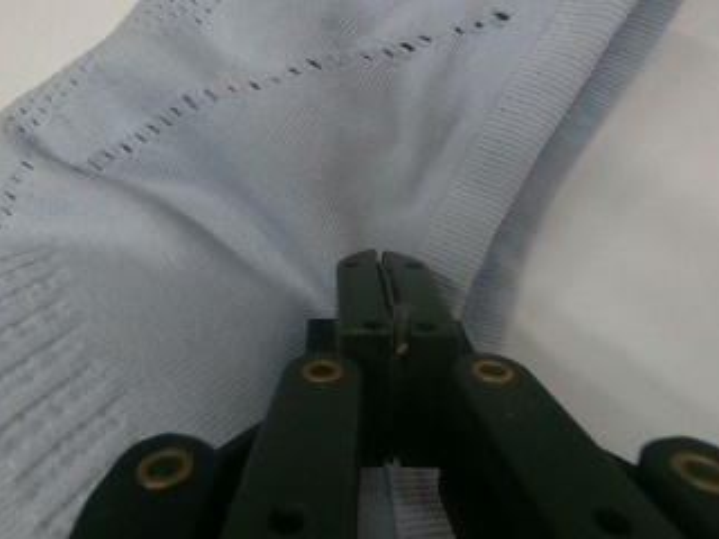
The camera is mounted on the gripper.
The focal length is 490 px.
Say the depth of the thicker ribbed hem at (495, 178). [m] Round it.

0.10 meters

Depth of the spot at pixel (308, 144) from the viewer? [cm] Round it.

11 centimeters

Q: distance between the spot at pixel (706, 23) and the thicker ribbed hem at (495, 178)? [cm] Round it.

10 centimeters

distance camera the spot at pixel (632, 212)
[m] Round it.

0.13 meters

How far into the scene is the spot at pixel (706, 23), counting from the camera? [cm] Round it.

15 centimeters

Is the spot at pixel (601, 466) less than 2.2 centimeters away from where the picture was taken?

no

